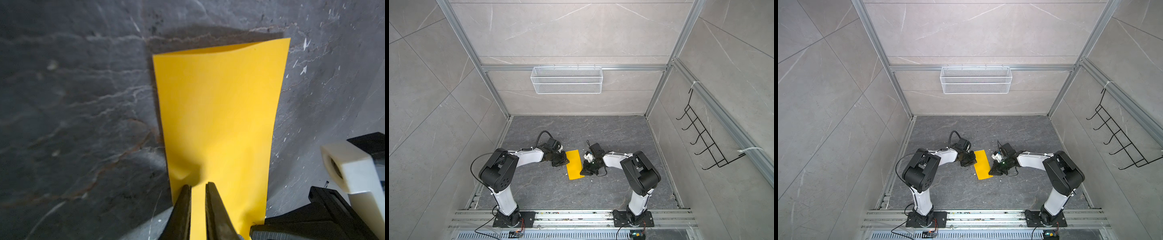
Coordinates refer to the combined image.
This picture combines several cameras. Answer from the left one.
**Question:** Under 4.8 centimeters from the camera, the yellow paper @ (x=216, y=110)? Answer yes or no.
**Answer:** no

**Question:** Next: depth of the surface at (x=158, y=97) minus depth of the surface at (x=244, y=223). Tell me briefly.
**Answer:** Roughly -9.5 centimeters.

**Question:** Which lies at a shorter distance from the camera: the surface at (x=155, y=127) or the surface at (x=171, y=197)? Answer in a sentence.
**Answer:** That's the surface at (x=155, y=127).

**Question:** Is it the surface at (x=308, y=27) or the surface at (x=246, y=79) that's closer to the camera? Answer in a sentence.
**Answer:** The surface at (x=246, y=79) is the nearer one.

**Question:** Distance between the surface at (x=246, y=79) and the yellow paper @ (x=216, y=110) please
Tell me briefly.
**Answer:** Estimated: 2.8 centimeters.

